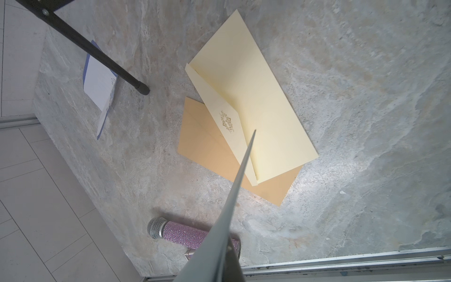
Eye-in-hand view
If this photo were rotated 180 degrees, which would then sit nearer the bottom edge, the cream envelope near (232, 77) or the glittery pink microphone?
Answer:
the cream envelope
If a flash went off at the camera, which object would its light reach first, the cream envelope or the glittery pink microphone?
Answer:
the cream envelope
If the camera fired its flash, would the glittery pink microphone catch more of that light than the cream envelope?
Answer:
no
